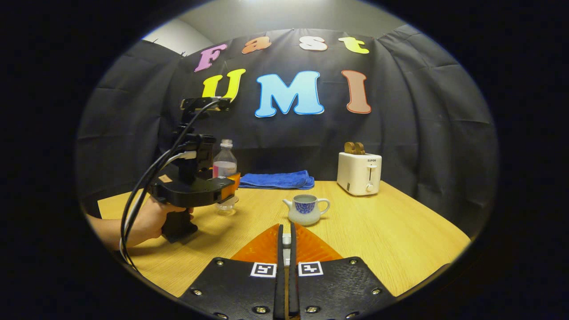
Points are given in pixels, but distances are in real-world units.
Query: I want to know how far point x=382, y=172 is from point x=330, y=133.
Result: approximately 378 mm
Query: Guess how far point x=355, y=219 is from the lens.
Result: approximately 303 mm
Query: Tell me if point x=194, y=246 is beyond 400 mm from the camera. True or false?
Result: false
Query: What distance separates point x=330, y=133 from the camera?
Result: approximately 654 mm
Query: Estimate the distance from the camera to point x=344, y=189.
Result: approximately 546 mm
